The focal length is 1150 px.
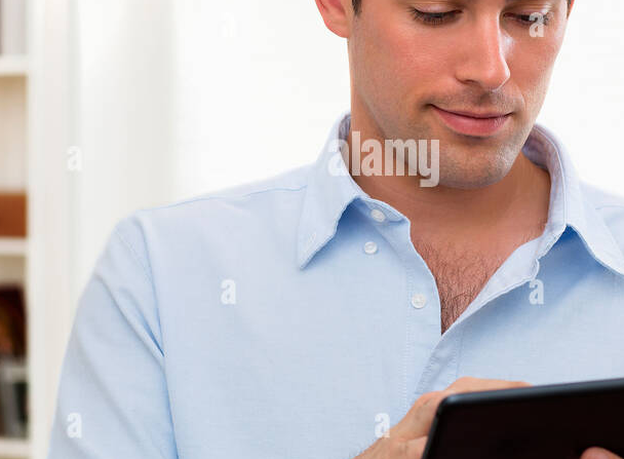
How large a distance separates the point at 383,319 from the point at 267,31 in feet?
5.72

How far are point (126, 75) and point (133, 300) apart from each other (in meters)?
1.77

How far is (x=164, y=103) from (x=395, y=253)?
181 centimetres

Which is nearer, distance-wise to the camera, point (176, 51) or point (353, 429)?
point (353, 429)

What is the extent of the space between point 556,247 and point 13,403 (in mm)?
1980

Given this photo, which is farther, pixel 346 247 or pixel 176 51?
pixel 176 51

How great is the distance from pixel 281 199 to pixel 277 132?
154cm

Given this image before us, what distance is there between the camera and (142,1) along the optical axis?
9.43 ft

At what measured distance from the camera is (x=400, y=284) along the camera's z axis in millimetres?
1163

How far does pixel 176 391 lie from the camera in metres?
1.14

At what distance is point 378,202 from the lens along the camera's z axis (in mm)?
1177

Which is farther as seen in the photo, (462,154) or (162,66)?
(162,66)

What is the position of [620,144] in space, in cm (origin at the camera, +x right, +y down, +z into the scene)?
(67, -18, 245)

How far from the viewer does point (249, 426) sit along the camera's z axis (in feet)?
3.73

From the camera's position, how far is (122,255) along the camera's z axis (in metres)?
1.19

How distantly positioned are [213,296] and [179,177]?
69.3 inches

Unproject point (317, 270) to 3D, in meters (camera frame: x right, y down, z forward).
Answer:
(0.01, 0.04, 1.19)

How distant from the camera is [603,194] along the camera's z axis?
4.09 feet

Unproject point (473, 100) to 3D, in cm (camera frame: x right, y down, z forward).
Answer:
(16, -13, 113)

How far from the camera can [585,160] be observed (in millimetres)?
2471

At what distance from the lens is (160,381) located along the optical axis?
3.78ft
